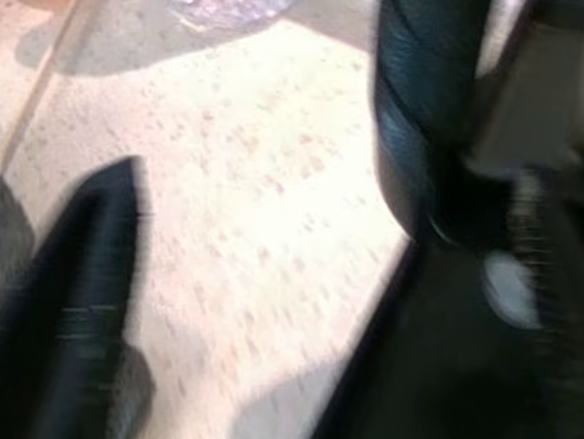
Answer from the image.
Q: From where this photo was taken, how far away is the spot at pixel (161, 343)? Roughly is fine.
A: Close to 29 cm.
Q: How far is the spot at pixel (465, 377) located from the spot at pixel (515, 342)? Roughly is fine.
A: Close to 2 cm.
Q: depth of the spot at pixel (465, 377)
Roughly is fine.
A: I'd say 26 cm.
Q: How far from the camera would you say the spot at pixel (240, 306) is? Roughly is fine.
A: About 30 cm from the camera.
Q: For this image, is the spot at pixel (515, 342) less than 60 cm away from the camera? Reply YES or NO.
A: YES
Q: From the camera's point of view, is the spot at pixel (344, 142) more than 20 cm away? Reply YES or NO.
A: YES
